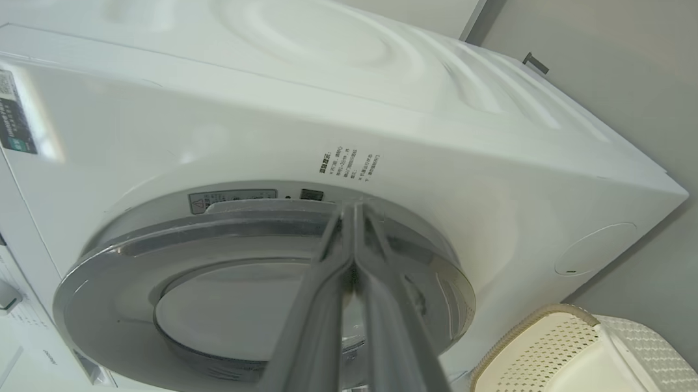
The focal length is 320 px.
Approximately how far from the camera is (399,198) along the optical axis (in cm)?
23.4

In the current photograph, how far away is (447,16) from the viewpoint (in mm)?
645

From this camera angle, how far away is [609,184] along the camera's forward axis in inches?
9.98

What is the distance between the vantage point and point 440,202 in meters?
0.24

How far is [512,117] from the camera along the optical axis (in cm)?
26.6
